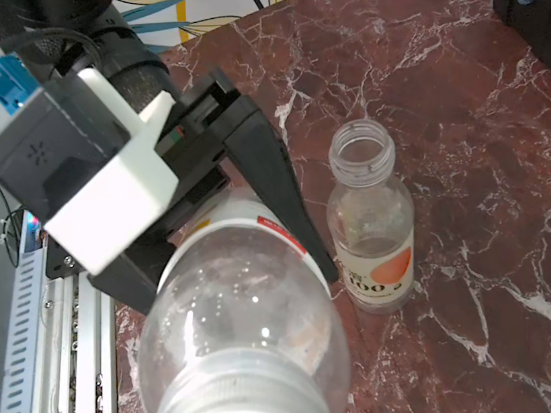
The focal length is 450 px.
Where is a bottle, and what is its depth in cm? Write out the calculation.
Position in the image: (371, 204)
Edges: (328, 216), (413, 216)
Size in the image = 413 - 328 = 85 px
Real size: about 6.1 cm
Distance from the camera = focal length * real size / size in the image = 450 * 6.1 / 85 = 32.3 cm
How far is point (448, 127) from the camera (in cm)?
51.1
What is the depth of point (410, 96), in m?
0.551
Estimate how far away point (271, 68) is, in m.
0.653
